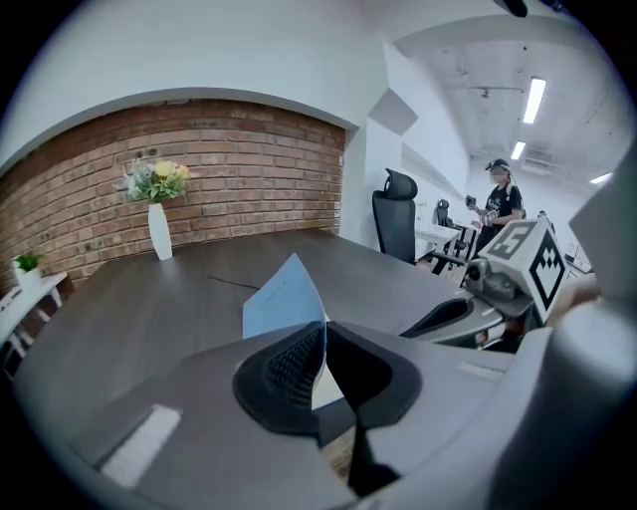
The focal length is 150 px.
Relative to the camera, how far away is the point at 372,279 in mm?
405

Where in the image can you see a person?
(503, 205)

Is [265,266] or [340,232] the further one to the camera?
[340,232]

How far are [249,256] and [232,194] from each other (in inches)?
14.12

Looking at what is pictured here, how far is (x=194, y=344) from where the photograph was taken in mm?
176

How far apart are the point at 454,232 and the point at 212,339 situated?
2.004 metres

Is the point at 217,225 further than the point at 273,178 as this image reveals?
No

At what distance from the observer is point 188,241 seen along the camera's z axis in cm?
56.9

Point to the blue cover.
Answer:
(284, 300)

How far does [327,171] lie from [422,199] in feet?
5.450

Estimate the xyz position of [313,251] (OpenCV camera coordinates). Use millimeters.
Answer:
(-28, -6, 576)

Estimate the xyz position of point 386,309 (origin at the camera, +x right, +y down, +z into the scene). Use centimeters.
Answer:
(14.1, 12.0, 29.3)

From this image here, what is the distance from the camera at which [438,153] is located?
1501 mm

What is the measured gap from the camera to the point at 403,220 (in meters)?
0.887

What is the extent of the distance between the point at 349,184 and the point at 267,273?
79.7 centimetres

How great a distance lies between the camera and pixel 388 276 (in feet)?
1.396

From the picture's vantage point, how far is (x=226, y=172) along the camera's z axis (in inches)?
22.76

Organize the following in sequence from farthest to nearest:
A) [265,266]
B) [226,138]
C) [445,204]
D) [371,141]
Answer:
[445,204], [371,141], [226,138], [265,266]

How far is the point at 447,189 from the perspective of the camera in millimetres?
2402
